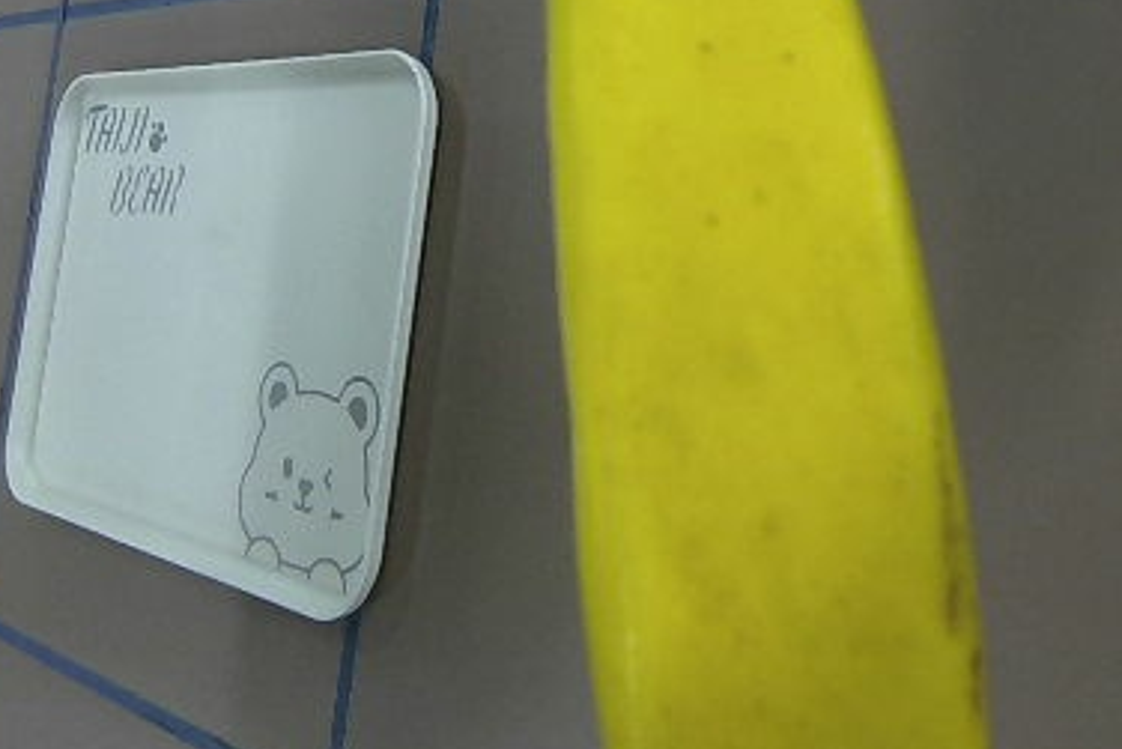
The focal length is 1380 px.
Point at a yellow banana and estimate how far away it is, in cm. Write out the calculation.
Position in the image: (774, 523)
Endpoints: (567, 344), (930, 314)
Span in pixels = √((930 - 567)² + (344 - 314)²) = 364 px
Real span ≈ 3.2 cm
Distance = focal length × real span / span in pixels = 1380 × 3.2 / 364 = 12.1 cm
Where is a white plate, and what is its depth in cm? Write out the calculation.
Position in the image: (216, 323)
Endpoints: (185, 565), (251, 65)
Span in pixels = √((251 - 185)² + (565 - 65)²) = 504 px
Real span ≈ 26.9 cm
Distance = focal length × real span / span in pixels = 1380 × 26.9 / 504 = 73.7 cm
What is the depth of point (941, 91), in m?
0.468
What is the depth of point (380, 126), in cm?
67.0
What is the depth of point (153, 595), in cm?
75.3
